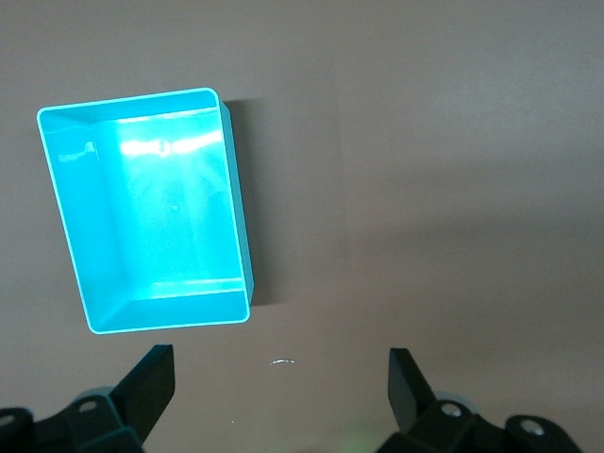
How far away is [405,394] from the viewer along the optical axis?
12.4 cm

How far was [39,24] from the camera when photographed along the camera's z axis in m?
0.54

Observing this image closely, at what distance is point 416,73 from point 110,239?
21.70 inches

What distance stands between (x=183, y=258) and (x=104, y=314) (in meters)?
0.15

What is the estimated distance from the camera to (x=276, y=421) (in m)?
0.67

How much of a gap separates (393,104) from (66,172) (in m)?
0.49

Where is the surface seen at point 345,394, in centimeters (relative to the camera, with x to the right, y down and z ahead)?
(7.4, 29.5, 65.8)

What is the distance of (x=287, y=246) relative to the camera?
602 mm

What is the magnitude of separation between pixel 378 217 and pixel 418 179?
3.36 inches

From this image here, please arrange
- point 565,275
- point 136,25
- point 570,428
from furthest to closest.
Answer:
point 570,428 > point 565,275 > point 136,25

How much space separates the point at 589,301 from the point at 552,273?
0.09 metres

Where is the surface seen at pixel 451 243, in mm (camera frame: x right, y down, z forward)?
(239, 20, 596)

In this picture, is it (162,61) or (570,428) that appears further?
(570,428)

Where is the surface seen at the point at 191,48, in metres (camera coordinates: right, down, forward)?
(-0.170, -0.271, 0.541)

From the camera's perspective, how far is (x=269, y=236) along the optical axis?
1.967 ft

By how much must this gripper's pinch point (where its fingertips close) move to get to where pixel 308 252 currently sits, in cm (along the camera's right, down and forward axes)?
(1.6, -2.6, 43.9)

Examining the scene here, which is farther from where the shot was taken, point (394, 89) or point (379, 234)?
point (379, 234)

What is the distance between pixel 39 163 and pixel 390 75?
0.57m

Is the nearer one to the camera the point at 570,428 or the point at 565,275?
the point at 565,275

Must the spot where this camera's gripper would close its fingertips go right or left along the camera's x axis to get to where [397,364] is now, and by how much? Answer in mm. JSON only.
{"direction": "right", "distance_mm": 45}

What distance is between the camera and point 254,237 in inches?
23.64

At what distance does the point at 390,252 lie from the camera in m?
0.60

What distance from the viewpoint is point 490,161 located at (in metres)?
0.57

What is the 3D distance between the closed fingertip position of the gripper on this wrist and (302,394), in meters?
0.55

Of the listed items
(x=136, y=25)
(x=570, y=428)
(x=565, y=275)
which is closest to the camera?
(x=136, y=25)

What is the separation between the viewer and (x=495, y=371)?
0.64 meters

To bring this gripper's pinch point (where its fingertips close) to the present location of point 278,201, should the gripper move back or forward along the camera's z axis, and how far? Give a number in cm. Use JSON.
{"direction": "forward", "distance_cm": 42.3}
